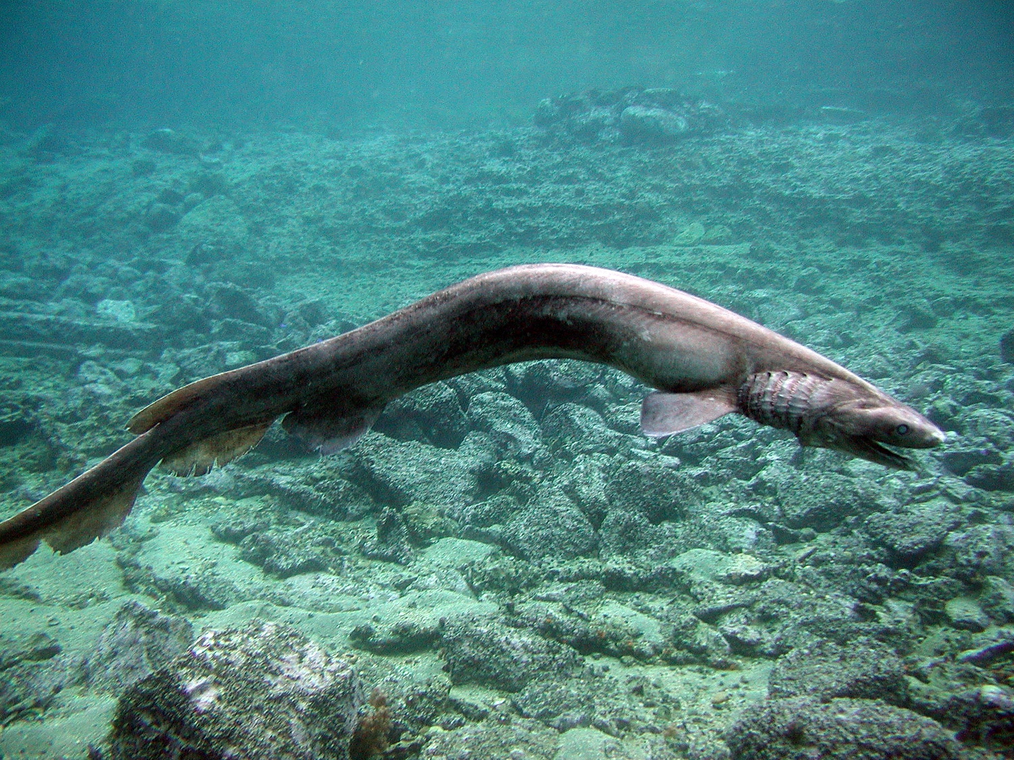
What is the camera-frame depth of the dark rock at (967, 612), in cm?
394.3
